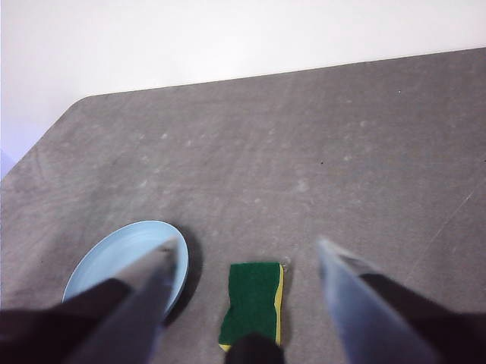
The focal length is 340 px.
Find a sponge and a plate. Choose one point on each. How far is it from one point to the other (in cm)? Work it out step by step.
Sponge: pixel (252, 301), depth ≈ 40.6 cm
Plate: pixel (125, 254), depth ≈ 55.1 cm
Offset in the image plane ≈ 20.4 cm
Depth offset = 55.1 - 40.6 = 14.5 cm
Total distance = √(offset in the image plane² + depth offset²) = √(20.4² + 14.5²) = 25.0 cm
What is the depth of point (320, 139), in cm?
59.9
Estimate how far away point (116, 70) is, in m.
0.92
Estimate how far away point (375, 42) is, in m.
0.68
